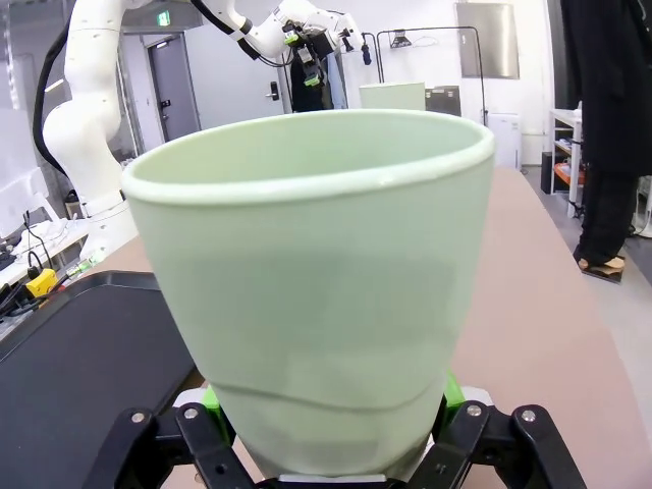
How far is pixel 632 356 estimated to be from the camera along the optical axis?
1113mm

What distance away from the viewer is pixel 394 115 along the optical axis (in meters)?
0.107

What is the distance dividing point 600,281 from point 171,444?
6.909ft

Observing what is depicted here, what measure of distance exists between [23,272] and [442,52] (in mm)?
3710

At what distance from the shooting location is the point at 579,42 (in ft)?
4.310

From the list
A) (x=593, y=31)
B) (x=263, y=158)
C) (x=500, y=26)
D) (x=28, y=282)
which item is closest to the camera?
(x=263, y=158)

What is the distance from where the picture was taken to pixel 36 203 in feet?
2.908

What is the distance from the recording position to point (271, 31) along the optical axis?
2.542 ft

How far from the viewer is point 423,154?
0.338 ft

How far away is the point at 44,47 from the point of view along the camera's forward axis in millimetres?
2420

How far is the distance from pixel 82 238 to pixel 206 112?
3.528 m

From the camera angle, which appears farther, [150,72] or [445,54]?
[150,72]

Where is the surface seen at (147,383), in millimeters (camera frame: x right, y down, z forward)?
(-128, 90, 225)

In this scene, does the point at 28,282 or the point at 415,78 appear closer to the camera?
the point at 28,282

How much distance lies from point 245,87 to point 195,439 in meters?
4.245

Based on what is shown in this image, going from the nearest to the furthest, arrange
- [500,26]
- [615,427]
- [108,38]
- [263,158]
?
[263,158], [615,427], [108,38], [500,26]

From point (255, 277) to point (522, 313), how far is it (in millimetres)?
252

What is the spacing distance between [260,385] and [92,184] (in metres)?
0.702

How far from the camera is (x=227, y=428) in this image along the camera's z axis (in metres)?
0.102

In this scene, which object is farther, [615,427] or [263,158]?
[615,427]

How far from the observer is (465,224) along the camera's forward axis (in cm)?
6.2

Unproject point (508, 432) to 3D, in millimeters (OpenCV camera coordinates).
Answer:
(49, 49, 86)

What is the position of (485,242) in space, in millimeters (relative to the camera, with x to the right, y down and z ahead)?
(157, -11, 355)
